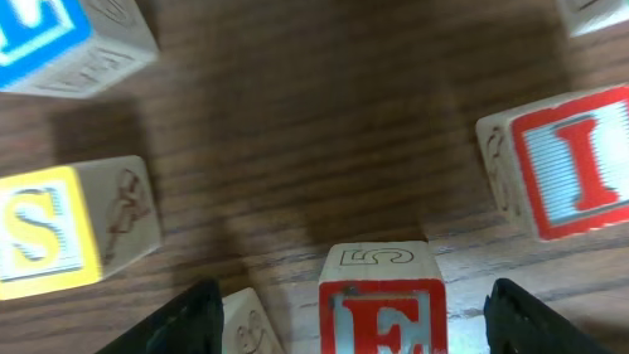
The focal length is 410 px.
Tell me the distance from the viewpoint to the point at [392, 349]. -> 0.096 m
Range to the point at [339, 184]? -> 0.124 m
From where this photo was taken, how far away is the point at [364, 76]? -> 0.119 m
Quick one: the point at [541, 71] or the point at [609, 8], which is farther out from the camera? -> The point at [541, 71]
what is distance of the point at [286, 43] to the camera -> 0.121 m
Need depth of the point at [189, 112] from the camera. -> 0.129 m
